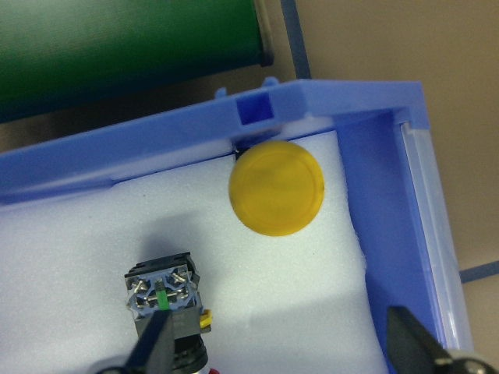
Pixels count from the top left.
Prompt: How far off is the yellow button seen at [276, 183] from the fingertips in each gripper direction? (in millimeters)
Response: 2mm left, 61mm up and 5mm back in the hand's frame.

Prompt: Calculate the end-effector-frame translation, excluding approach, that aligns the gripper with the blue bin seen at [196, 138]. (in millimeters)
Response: 28mm left and 78mm up, then it's aligned.

